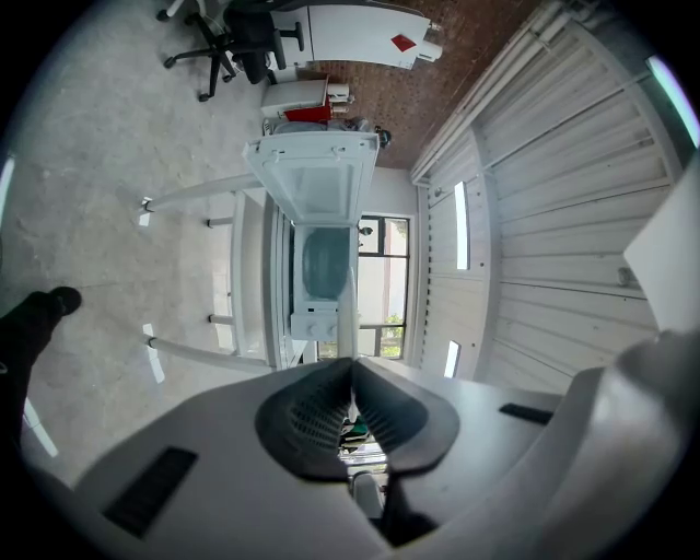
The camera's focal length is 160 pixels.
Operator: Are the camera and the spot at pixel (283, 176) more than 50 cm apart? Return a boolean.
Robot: False
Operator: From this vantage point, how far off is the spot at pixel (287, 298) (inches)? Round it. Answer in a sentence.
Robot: The spot at pixel (287, 298) has a depth from the camera of 21 in.
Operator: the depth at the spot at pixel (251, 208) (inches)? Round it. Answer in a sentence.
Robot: The range from the camera to the spot at pixel (251, 208) is 22 in.
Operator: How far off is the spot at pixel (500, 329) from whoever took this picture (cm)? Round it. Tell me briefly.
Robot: The depth of the spot at pixel (500, 329) is 144 cm.
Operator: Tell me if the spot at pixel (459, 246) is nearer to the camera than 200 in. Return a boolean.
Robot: True
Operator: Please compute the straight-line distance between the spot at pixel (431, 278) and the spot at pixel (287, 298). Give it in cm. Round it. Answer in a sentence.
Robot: Taking depth into account, the spot at pixel (431, 278) and the spot at pixel (287, 298) are 317 cm apart.
